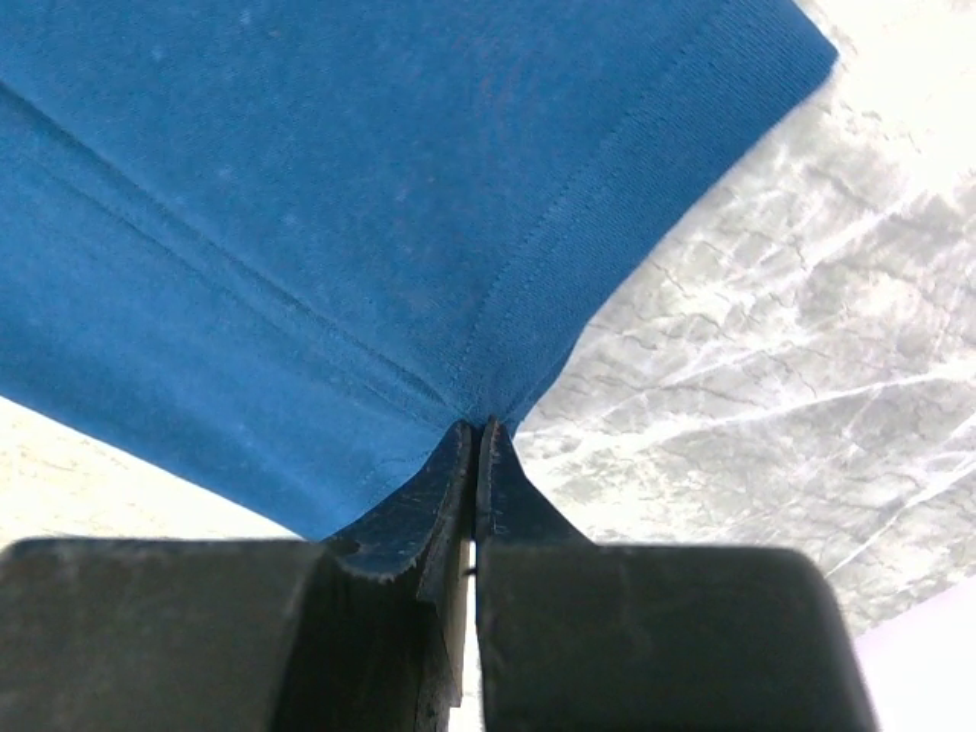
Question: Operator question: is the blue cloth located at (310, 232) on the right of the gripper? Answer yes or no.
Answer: No

